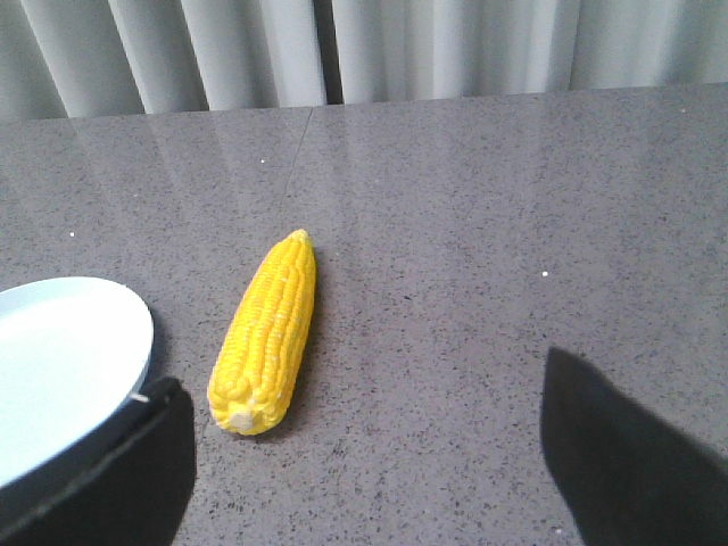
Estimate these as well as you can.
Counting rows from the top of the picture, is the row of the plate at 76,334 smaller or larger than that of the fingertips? Smaller
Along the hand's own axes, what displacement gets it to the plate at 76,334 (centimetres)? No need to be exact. 21 cm to the left, 13 cm down, 27 cm forward
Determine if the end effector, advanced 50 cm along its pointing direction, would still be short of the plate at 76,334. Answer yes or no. No
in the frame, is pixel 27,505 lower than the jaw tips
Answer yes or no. Yes
